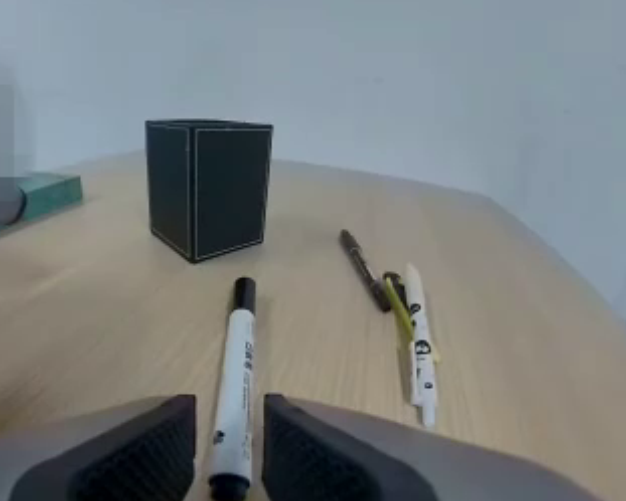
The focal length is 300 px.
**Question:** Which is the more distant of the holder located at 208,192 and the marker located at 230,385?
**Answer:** the holder

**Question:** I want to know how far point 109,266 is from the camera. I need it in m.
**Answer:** approximately 0.221 m

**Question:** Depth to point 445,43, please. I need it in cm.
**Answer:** approximately 64.9 cm

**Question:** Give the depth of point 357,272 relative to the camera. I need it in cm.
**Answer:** approximately 29.0 cm

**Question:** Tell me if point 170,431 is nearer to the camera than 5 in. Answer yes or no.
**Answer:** yes

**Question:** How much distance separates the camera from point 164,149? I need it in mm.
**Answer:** approximately 228 mm

